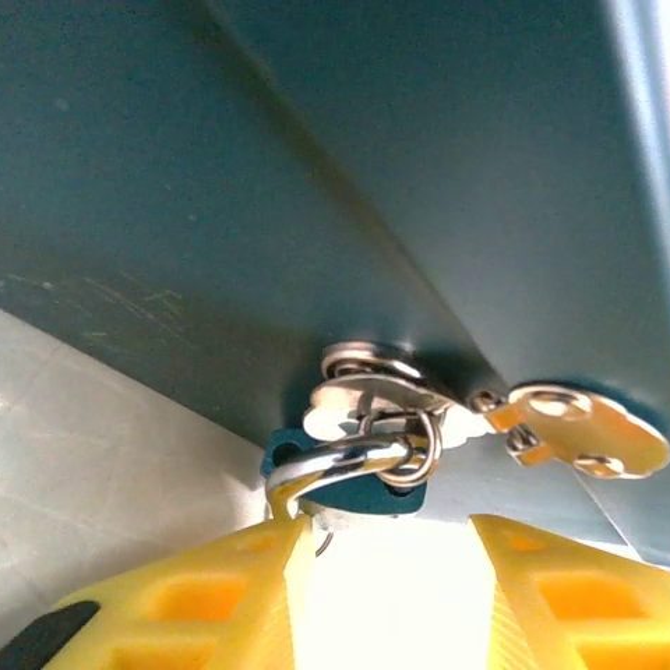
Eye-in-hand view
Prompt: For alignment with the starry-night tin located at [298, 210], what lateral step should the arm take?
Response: 0.3 inches left

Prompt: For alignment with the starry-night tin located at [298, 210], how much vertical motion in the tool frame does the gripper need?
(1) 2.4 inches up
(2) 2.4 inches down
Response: (1)

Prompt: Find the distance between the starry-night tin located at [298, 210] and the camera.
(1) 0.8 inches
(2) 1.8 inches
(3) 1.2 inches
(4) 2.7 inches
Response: (2)

